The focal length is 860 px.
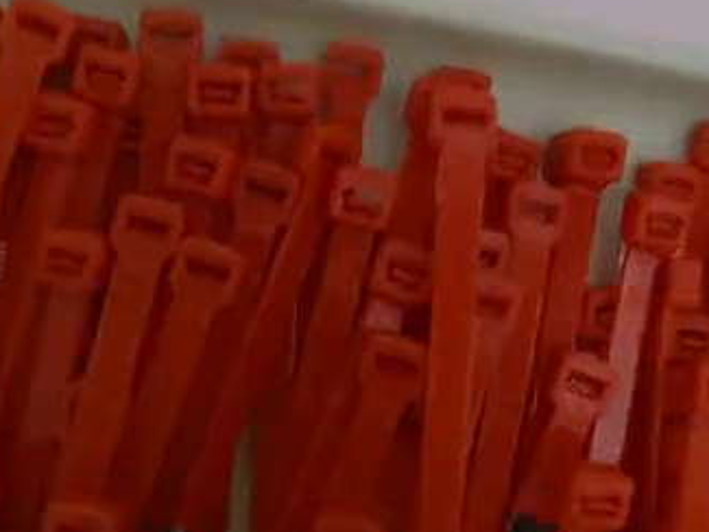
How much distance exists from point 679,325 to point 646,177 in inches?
0.92

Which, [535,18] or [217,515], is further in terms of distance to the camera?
[535,18]

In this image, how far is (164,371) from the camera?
116mm

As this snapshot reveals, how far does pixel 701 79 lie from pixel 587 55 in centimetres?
1.9

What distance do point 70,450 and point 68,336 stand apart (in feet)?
0.05

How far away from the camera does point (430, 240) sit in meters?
0.12

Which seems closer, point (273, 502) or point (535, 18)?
point (273, 502)

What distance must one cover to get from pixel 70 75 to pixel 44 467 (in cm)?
5.5

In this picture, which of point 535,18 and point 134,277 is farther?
point 535,18

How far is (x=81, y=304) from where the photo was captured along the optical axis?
0.380 ft

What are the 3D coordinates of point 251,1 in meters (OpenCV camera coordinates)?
(-0.015, -0.040, 0.127)

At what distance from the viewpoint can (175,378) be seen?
0.381 ft

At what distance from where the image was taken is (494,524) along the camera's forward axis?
120 millimetres

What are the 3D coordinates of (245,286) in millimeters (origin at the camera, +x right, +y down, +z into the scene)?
(-15, 3, 120)

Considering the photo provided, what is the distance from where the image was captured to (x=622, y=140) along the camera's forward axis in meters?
0.13

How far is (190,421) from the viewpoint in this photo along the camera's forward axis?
0.12m

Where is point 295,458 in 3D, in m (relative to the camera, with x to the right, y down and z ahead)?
(-0.008, 0.027, 0.119)

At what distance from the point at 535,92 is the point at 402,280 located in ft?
0.12

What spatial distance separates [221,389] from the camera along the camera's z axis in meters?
0.12

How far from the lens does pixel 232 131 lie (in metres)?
0.12
